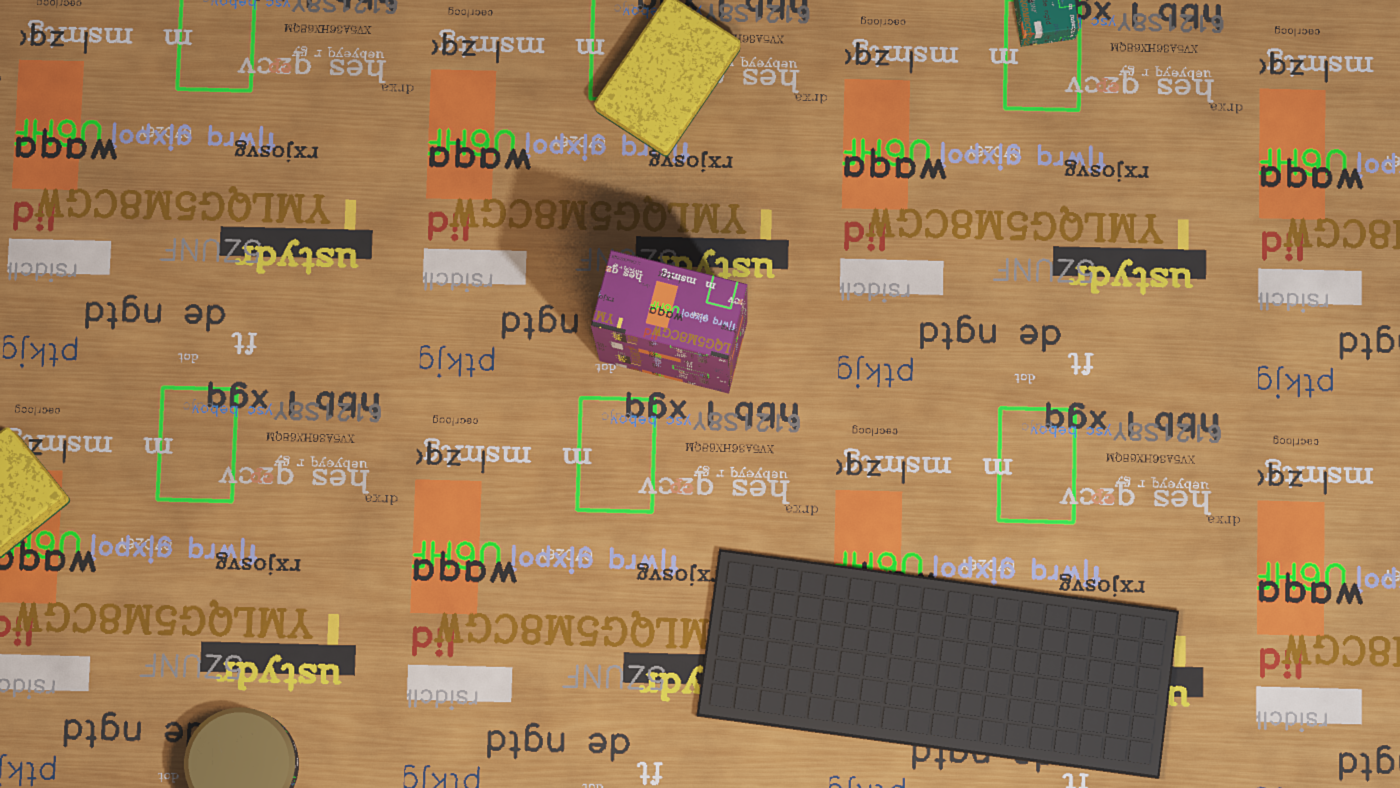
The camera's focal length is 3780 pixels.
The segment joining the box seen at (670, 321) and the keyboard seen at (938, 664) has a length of 0.35m.
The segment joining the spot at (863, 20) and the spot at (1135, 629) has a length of 0.53m.
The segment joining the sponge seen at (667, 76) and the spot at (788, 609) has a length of 0.43m.
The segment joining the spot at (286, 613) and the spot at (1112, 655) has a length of 0.64m.
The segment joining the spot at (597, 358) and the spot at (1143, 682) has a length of 0.49m.
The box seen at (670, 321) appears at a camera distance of 2.79m.
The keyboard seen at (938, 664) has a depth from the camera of 2.91m.
